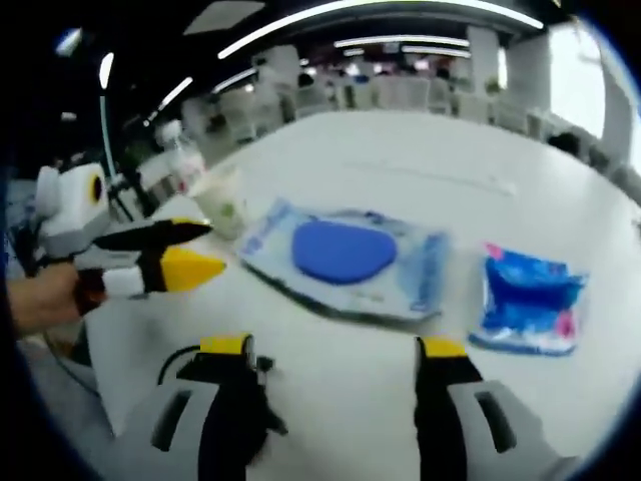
Report the point-to-point distance between pixel (474,349) and pixel (273,213). Measure in meters. A rough figure will do.
~0.25 m
Report the point-to-point distance between pixel (315,406) and pixel (256,187). Measure in meters. A rough figure will do.
~0.36 m
Report the point-to-point distance between pixel (257,94) and pixel (277,176). Measure in meters. A rough figure will do.
~2.99 m
Along the viewing direction, how far away is pixel (273,213)? Measure in meters. A rough figure will do.
~0.25 m
Pixel (315,406) and pixel (257,94): which is further from the camera?
Pixel (257,94)
Tell me if pixel (277,176) is farther away than pixel (474,349). (Y/N)
Y
Compute the depth of pixel (323,194) in camera coordinates. Measure in meters. A rough figure will do.
~0.31 m
Find the distance between pixel (256,187) and the camera. Measure in meters. A rough figure will do.
~0.37 m
